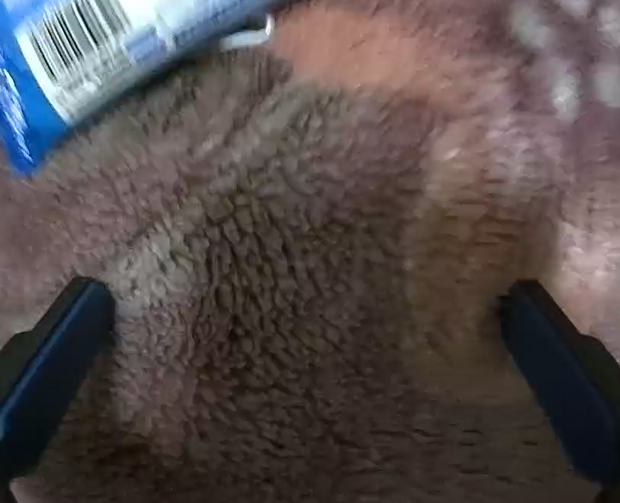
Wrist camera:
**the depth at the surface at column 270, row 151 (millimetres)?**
around 94 mm

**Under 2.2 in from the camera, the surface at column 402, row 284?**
no

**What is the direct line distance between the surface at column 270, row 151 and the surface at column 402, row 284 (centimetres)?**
around 3.7 cm

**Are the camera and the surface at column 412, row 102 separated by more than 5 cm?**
yes

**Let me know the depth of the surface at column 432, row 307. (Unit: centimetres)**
around 8.7 cm

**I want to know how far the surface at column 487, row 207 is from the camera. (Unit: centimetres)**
around 8.8 cm

